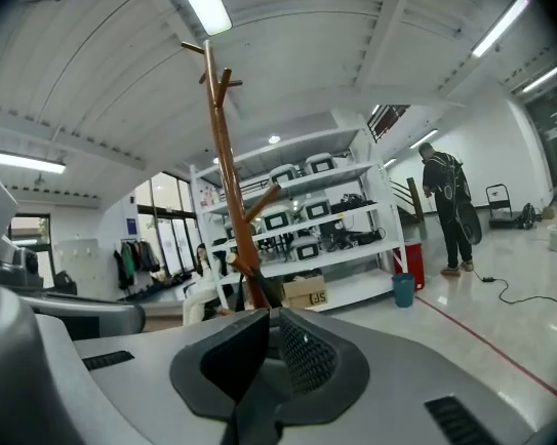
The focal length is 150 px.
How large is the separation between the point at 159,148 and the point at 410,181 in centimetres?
531.1

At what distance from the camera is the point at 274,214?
150.6cm

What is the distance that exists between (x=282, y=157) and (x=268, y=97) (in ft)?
3.384

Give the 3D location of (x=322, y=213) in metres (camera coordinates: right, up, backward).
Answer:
(0.437, 0.089, -1.517)

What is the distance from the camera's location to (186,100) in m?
1.461

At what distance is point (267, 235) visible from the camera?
57.22 inches

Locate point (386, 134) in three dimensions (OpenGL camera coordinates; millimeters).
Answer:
(3065, 2538, -3680)

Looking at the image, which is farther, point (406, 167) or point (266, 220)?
point (406, 167)

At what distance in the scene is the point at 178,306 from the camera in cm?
210.7

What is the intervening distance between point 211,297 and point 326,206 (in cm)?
156.6

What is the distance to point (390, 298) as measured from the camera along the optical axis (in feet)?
4.326

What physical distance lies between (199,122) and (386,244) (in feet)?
9.087

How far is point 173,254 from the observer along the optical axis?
4917mm

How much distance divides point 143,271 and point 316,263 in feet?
13.545

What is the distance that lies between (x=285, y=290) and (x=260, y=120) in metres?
2.250

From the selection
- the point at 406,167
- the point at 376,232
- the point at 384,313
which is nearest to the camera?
the point at 384,313

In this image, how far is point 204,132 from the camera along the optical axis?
207.6cm

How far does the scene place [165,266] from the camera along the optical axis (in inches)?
170.33

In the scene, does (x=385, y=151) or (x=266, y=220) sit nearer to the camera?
(x=266, y=220)

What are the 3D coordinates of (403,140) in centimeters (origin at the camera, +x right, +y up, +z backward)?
(339.4, 226.4, -336.8)

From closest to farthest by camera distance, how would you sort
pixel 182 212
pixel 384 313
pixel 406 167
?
pixel 384 313
pixel 406 167
pixel 182 212

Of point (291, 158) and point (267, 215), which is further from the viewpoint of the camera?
point (291, 158)

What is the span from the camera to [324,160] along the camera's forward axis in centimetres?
147.9
